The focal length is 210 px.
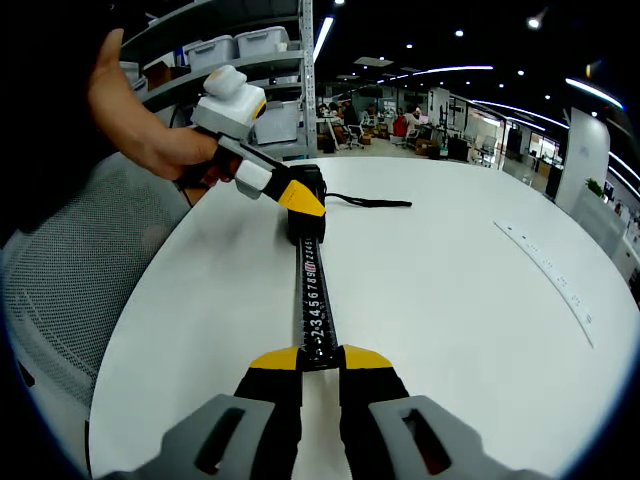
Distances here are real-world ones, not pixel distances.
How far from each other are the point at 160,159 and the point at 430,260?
13.22 inches

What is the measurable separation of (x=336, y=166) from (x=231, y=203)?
30.1 cm

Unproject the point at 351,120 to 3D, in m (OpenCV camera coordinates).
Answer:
(0.596, -2.789, 3.983)

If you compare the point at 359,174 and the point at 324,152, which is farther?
the point at 324,152

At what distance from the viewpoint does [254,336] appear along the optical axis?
6.22 inches

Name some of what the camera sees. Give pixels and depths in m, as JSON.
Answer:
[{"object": "blade", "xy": [312, 294], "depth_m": 0.157}]

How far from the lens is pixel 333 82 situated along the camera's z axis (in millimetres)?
4718

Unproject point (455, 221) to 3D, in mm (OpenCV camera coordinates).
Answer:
(216, -45, 300)

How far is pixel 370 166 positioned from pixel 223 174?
42.0cm

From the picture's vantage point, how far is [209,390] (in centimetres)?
11.5

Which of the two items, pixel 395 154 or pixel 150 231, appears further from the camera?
pixel 395 154

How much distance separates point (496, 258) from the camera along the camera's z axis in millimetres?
221

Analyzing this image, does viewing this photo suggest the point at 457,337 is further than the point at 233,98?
No

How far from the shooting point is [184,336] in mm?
151

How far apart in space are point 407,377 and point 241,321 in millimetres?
144

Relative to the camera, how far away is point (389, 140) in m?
5.097

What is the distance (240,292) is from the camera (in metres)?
0.198

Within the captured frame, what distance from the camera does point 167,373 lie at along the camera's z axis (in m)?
0.118
